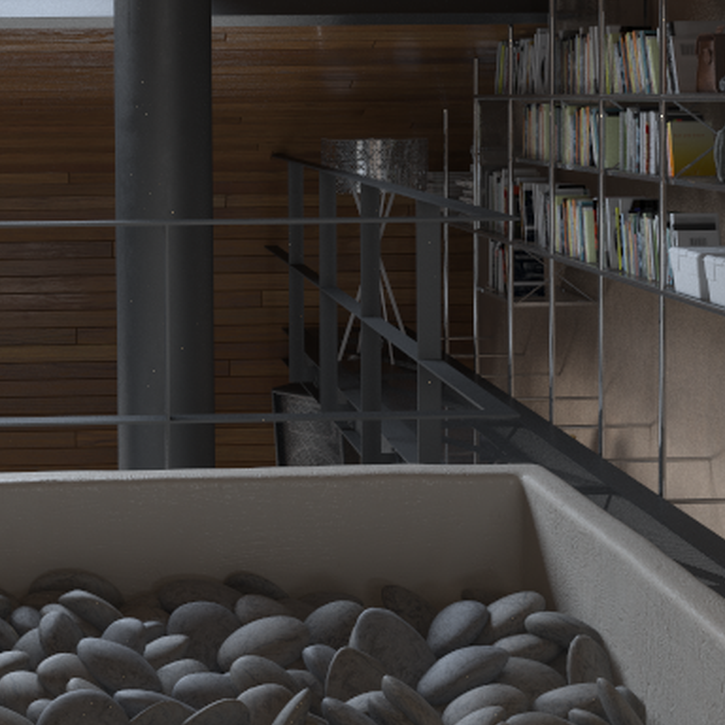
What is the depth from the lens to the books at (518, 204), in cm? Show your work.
Opposite edges: (491, 175), (540, 237)
Real span across the line of sight ≈ 34.2 cm
Span in the image = √((540 - 491)² + (237 - 175)²) = 79 px
Focal length ≈ 1670 px
Distance from the camera = focal length · real span / span in the image = 1670 · 34.2 / 79 = 723.0 cm
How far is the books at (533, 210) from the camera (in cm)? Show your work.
Opposite edges: (535, 182), (533, 242)
Real span across the line of sight ≈ 24.2 cm
Span in the image = √((535 - 533)² + (242 - 182)²) = 60 px
Distance from the camera = focal length · real span / span in the image = 1670 · 24.2 / 60 = 673.6 cm
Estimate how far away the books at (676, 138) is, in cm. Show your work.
Opposite edges: (676, 118), (676, 177)
Real span across the line of sight ≈ 18.5 cm
Span in the image = 177 - 118 = 59 px
Distance from the camera = focal length · real span / span in the image = 1670 · 18.5 / 59 = 523.6 cm
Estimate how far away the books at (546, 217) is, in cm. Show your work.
Opposite edges: (543, 183), (543, 247)
Real span across the line of sight ≈ 25.0 cm
Span in the image = 247 - 183 = 64 px
Distance from the camera = focal length · real span / span in the image = 1670 · 25.0 / 64 = 652.3 cm
